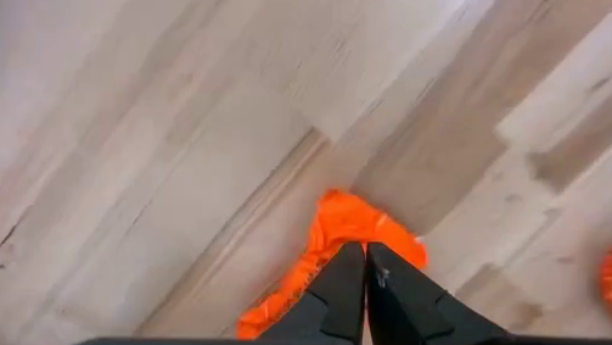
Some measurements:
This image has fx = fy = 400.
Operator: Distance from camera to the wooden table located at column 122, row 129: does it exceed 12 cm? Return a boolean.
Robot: true
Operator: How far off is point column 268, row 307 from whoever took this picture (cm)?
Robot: approx. 16.6 cm
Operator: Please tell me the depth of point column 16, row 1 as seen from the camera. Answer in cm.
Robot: approx. 14.2 cm
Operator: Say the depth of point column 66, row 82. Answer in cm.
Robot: approx. 14.9 cm
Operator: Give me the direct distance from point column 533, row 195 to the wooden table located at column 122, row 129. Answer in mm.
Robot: approx. 170 mm
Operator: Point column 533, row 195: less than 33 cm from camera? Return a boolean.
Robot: true
